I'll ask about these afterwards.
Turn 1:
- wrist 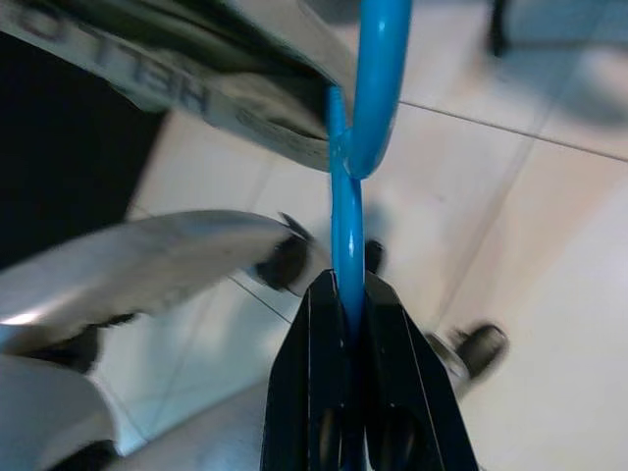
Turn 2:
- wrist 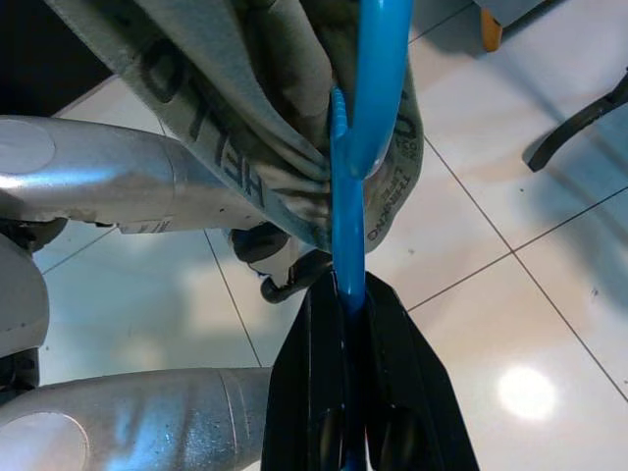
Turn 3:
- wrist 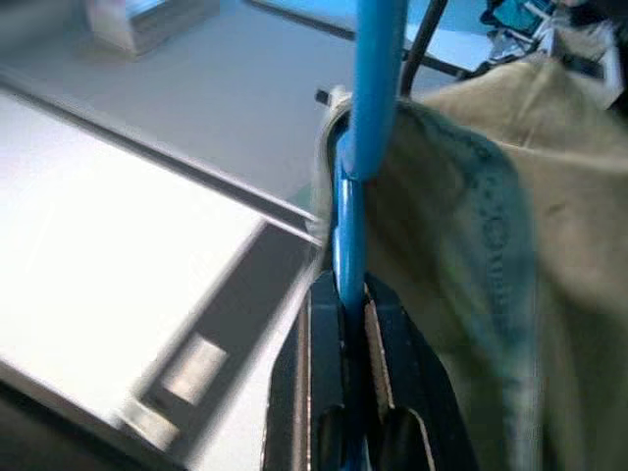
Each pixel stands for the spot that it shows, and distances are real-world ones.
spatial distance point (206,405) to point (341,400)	871 millimeters.
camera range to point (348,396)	70 millimeters.
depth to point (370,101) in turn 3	72 millimeters.
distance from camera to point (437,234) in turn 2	802 millimeters.
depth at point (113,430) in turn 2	239 millimeters.
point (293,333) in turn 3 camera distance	82 millimeters.
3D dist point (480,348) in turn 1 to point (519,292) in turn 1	113 millimeters.
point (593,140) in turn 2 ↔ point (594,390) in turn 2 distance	467 millimeters.
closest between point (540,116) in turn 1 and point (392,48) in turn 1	Point (392,48) in turn 1.
